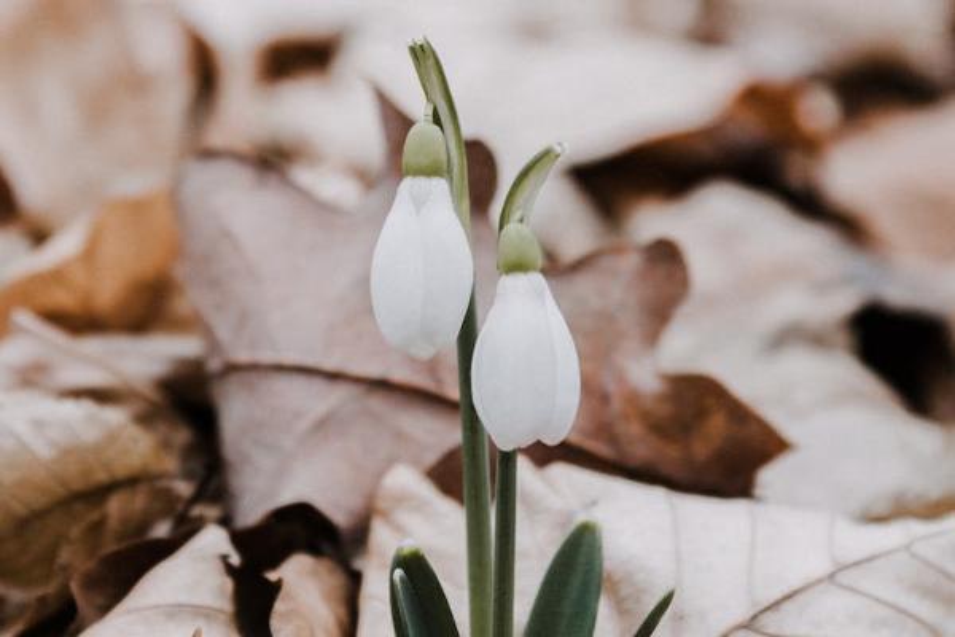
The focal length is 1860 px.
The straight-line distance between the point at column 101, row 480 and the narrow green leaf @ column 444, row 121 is 9cm.
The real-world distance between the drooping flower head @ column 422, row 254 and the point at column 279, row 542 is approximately 8cm.
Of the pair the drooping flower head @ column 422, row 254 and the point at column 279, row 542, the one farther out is the point at column 279, row 542.
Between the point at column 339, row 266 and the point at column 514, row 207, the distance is 9cm.
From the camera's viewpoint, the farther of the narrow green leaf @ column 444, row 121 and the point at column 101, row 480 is the point at column 101, row 480.
